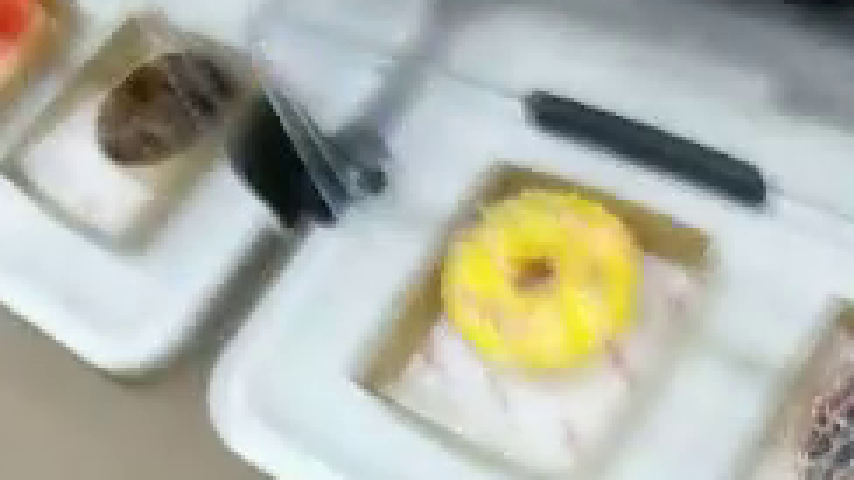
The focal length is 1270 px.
If you removed whichever of the chocolate donut located at column 169, row 99 or the yellow donut located at column 544, row 282 is further left in the image, which would remain?
the yellow donut
Pushing the chocolate donut located at column 169, row 99 rightward: does that bring it nearer the image centre?
yes
